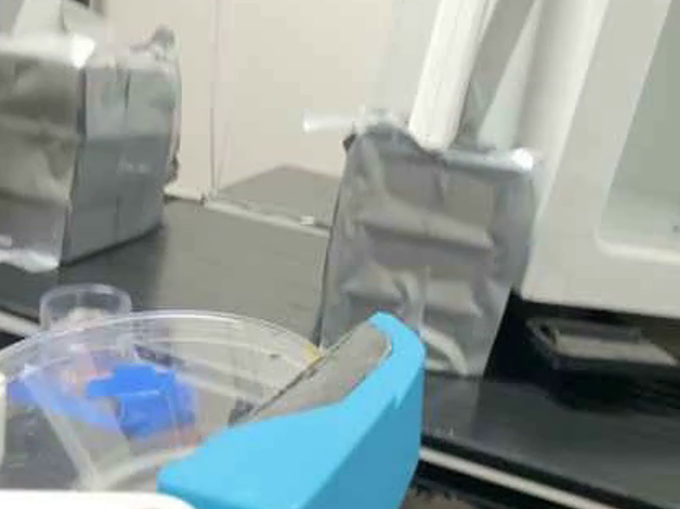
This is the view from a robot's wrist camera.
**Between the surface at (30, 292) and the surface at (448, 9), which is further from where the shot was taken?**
surface at (30, 292)

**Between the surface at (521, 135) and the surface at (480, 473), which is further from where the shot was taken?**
surface at (521, 135)

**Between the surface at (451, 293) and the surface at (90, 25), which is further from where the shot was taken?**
surface at (90, 25)

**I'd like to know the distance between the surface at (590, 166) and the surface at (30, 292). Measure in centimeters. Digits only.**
29.7

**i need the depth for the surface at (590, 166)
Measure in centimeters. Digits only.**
35.9

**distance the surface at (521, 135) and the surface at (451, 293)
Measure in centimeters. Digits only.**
10.5

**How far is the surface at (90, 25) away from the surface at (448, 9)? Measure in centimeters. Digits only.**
26.8

